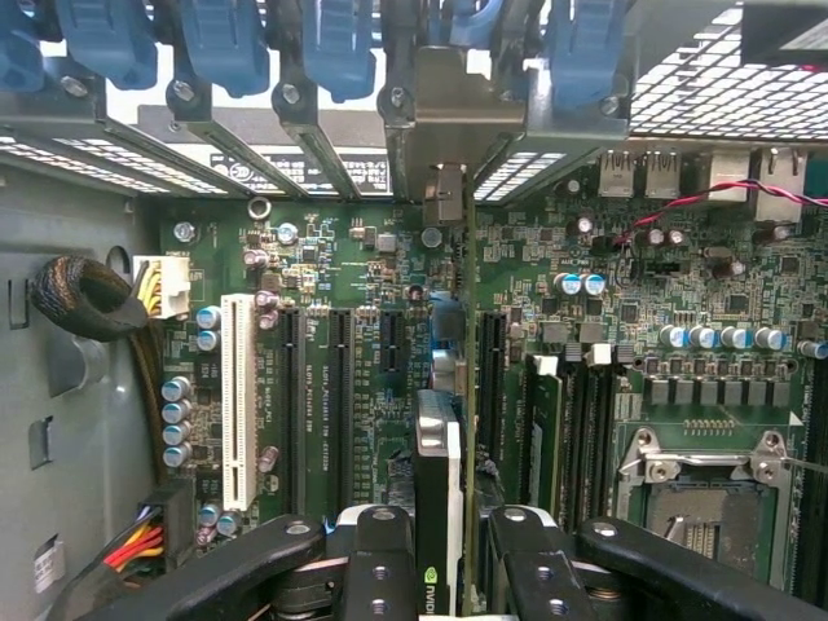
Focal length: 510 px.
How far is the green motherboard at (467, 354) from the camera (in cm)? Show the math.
Physical size ≈ 27.2 cm
Edge pixels: (170, 322), (811, 392)
Apparent size = √((811 - 170)² + (392 - 322)²) = 645 px
Depth = focal length × physical size / apparent size = 510 × 27.2 / 645 = 21.5 cm
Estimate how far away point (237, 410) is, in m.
0.20
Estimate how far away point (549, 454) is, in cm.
19.6
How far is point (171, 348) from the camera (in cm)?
20.8
